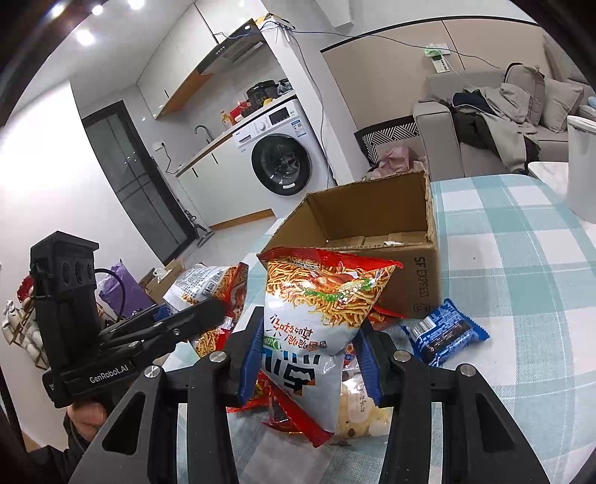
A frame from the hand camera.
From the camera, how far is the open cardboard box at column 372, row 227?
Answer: 15.2 inches
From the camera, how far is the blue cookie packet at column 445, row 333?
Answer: 7.4 inches
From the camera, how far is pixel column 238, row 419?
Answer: 8.9 inches
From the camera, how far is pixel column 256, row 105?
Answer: 64.4 inches
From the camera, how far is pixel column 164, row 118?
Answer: 85.3 inches
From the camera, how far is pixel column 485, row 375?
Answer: 6.0 inches
